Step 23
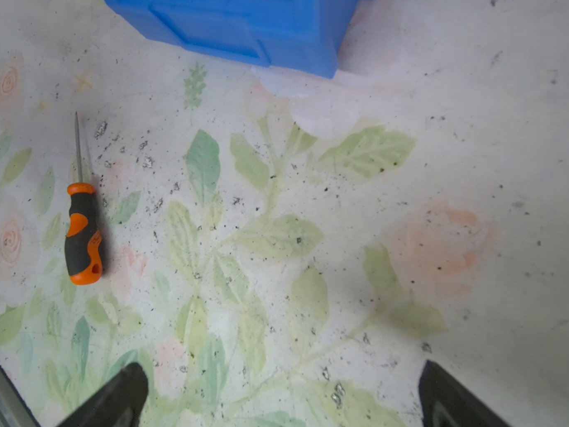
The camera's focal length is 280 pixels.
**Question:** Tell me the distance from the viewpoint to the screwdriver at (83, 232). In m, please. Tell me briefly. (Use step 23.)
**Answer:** 0.222 meters from the camera.

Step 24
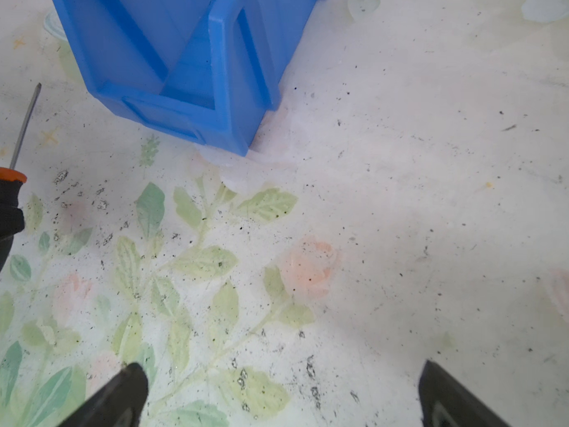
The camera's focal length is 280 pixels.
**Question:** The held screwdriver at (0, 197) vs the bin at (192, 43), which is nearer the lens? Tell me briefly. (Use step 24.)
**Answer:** The held screwdriver is closer to the camera.

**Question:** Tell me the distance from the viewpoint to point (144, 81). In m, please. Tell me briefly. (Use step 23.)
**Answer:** Point (144, 81) sits about 0.232 meters away.

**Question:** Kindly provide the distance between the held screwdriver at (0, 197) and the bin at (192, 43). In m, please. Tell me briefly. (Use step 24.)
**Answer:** 0.227 meters

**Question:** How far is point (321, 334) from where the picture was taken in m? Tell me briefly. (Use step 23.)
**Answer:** Looks like 0.161 meters.

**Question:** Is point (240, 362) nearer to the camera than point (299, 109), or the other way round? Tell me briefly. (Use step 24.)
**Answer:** It looks like point (240, 362) is nearer.

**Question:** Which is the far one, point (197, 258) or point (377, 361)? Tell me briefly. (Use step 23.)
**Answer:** Point (197, 258).

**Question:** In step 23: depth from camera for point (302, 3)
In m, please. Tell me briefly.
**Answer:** Estimated at 0.114 meters.

